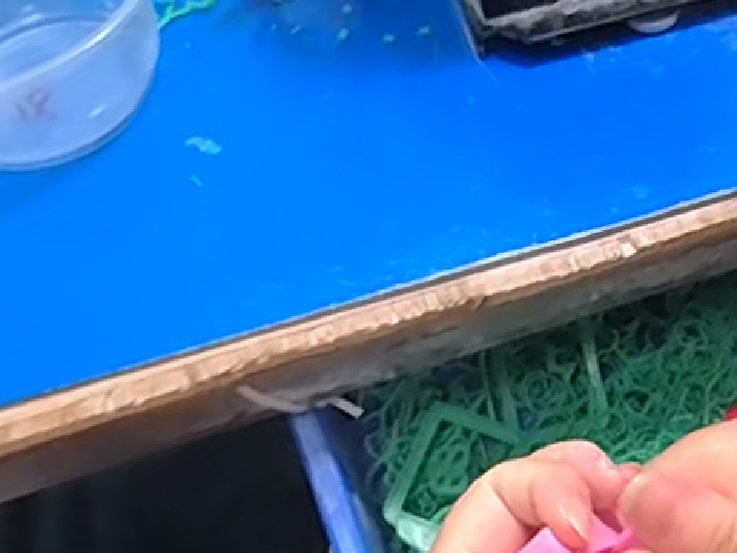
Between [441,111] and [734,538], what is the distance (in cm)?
23.6

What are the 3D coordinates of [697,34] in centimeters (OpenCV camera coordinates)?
(14.6, -10.7, 39.2)

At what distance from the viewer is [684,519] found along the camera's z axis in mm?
213

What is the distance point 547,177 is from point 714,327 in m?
0.149

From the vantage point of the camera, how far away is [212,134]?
413 mm

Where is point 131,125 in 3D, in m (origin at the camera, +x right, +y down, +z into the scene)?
(-0.099, -0.065, 0.428)

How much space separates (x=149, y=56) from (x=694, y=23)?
24.0cm

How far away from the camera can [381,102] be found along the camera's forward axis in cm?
40.5

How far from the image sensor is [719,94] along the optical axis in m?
0.372

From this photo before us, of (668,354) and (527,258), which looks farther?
(668,354)

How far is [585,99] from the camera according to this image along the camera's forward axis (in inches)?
15.12

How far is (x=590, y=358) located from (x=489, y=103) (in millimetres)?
134

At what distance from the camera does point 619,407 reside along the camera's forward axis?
1.419ft

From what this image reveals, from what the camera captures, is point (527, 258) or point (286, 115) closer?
point (527, 258)

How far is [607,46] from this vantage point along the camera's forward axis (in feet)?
1.307

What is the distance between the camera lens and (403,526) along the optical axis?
1.379 feet

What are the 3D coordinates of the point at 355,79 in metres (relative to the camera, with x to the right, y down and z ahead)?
(-0.004, -0.087, 0.416)

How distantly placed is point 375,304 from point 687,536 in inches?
6.42

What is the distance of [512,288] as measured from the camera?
0.345 m

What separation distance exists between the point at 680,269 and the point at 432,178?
0.108 metres
